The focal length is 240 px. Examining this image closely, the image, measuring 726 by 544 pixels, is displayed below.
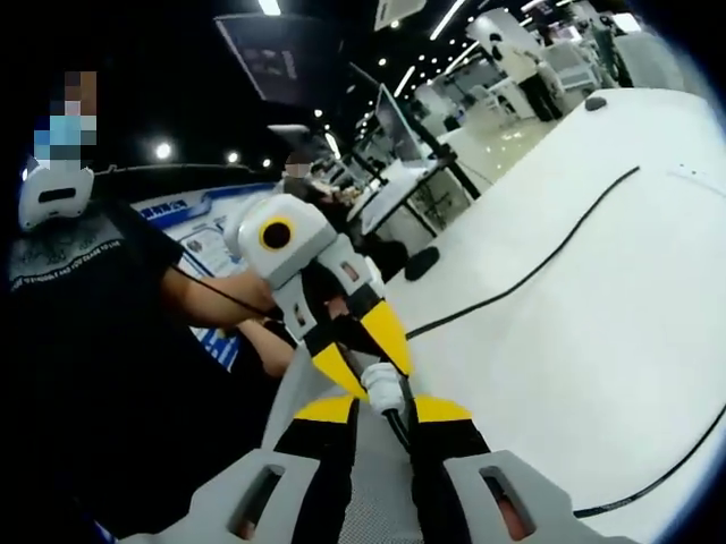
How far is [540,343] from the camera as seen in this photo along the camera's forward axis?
0.716ft

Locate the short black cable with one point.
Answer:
(398, 430)

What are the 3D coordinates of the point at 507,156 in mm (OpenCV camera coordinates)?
(1659, -1546, 2350)

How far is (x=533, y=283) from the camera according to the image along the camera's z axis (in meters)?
0.280

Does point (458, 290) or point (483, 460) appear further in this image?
point (458, 290)

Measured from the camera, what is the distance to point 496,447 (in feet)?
0.572

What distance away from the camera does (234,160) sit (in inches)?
109.47

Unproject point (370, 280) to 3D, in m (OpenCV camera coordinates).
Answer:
(-0.003, -0.001, 0.186)

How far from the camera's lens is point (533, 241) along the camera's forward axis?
0.326 m

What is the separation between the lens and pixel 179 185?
6.030ft

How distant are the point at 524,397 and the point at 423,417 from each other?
188 millimetres

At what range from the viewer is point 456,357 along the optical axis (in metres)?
0.305

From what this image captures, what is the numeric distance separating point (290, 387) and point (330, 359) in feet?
0.544

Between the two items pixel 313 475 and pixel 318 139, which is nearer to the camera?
pixel 313 475

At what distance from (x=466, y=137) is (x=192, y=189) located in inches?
117.77

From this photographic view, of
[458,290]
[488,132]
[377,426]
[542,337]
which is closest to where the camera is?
[542,337]

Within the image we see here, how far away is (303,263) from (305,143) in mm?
1258

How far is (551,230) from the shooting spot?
30.5cm
